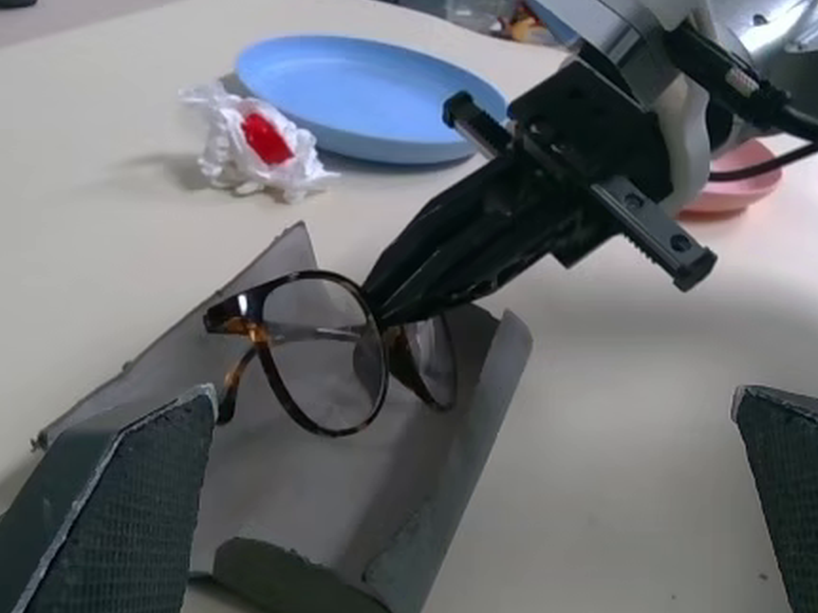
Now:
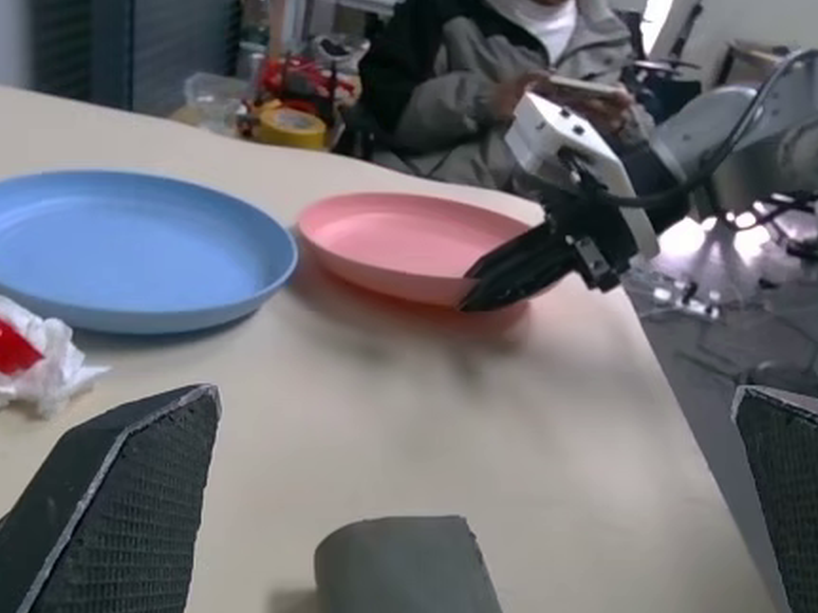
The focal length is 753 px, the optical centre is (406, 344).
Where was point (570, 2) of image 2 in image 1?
out of view
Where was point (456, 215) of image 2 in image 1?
hidden
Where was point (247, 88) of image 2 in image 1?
[505, 5]
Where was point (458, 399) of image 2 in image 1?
[631, 251]
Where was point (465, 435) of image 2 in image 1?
[630, 277]
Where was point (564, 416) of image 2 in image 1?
[732, 283]
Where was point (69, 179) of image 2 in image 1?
[332, 43]
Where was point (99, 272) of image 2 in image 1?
[345, 114]
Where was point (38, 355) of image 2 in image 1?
[290, 154]
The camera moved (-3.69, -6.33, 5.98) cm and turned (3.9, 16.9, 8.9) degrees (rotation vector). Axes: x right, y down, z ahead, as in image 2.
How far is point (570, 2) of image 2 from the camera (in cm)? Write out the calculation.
In image 1: out of view, so can't triangulate
Depth by eye ≈ 130.9 cm
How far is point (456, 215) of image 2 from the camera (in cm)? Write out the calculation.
In image 1: hidden, so can't triangulate
Depth by eye ≈ 61.2 cm
